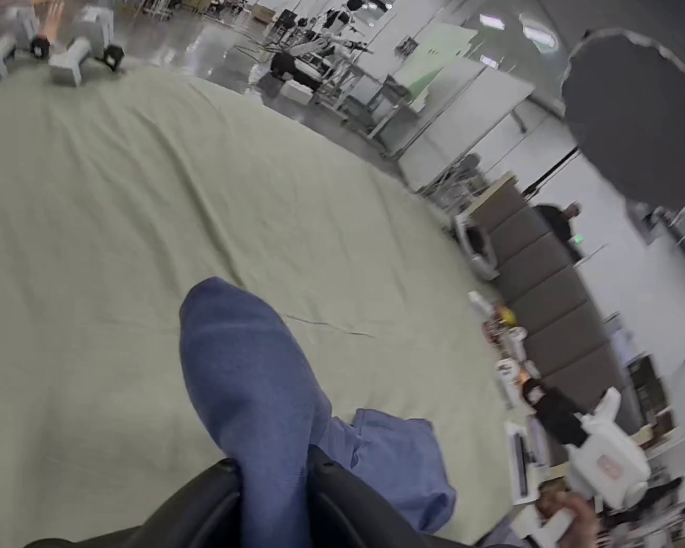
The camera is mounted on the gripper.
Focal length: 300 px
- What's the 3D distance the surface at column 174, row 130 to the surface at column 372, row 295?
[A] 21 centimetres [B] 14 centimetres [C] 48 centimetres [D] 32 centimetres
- [C]
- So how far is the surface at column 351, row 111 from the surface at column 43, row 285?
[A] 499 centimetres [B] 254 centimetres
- [A]
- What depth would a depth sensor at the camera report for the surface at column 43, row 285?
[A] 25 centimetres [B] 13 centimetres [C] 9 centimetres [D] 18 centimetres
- [D]
